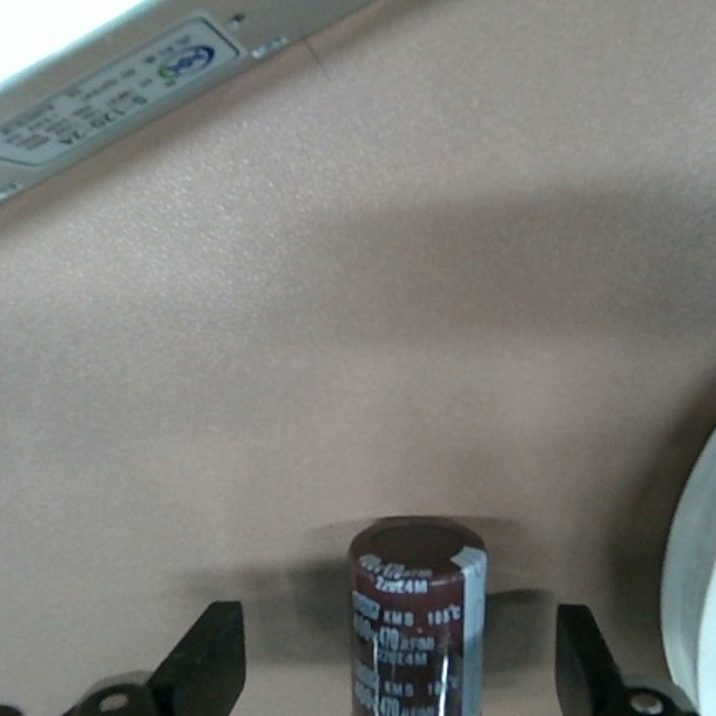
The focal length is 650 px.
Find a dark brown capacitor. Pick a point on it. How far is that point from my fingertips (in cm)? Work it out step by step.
Where the fingertips would meet: pixel (398, 649), depth ≈ 16.4 cm
Dark brown capacitor: pixel (414, 640), depth ≈ 12.9 cm
Ahead = object depth - fingertip depth = 12.9 - 16.4 = -3.5 cm
Right of the fingertips ≈ 0.5 cm
Down from the fingertips ≈ -1.5 cm
Straight-line distance = √(ahead² + right² + down²) = √((-3.5)² + 0.5² + (-1.5)²) = 3.8 cm
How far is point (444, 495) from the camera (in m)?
0.151
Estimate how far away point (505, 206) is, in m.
0.136
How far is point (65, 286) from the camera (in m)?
0.141
